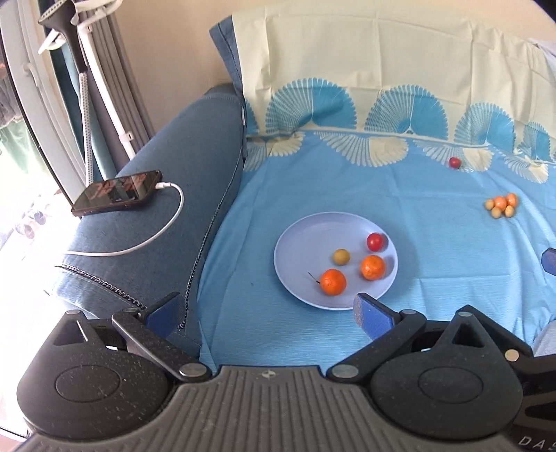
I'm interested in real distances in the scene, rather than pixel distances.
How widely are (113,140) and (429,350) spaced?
0.958 metres

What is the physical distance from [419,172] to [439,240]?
224 millimetres

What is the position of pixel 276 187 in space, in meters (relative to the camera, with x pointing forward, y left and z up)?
(0.572, -0.012, 0.101)

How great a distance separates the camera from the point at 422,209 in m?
0.476

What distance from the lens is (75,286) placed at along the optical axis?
0.777 feet

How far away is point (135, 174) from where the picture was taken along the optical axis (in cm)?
36.8

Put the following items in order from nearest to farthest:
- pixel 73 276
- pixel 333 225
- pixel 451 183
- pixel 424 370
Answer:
1. pixel 424 370
2. pixel 73 276
3. pixel 333 225
4. pixel 451 183

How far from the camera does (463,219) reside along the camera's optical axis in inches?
17.14

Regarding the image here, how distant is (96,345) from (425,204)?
0.580m

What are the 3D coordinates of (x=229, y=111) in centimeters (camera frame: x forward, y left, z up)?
(63.5, 11.3, 32.6)

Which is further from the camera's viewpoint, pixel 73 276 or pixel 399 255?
pixel 399 255

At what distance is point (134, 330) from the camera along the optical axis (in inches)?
3.08

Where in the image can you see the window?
(21, 195)

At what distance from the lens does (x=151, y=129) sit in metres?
0.983

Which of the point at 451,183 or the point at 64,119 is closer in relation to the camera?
the point at 451,183

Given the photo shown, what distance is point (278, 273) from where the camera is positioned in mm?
384

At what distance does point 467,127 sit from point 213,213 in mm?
794

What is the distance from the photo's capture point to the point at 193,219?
0.408 meters
